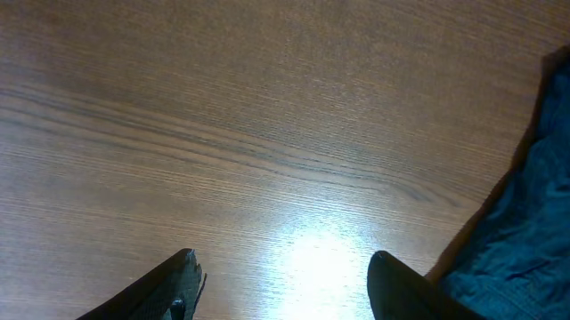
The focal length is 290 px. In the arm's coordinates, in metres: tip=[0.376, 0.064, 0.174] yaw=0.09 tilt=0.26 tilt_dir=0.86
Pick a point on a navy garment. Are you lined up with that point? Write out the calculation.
Navy garment: at (508, 278)
Spot straight below the gripper: (247, 148)
Error right in the picture ≈ 0.315 m
Error up in the picture ≈ -0.174 m
Picture right, in the arm's axes = (cos(yaw), sin(yaw)) = (cos(0.09), sin(0.09)) = (0.996, 0.090)
Picture up, in the arm's axes = (-sin(yaw), cos(yaw)) = (-0.090, 0.996)
Move = error right × picture right + error up × picture up = 0.315 × (0.996, 0.090) + (-0.174) × (-0.090, 0.996) = (0.329, -0.145) m
New position = tip + move = (0.376, 0.064) + (0.329, -0.145) = (0.705, -0.081) m
Length of the move = √(0.329² + (-0.145)²) = 0.360 m
Lined up (within 0.02 m)? 0.360 ≥ 0.02, so no
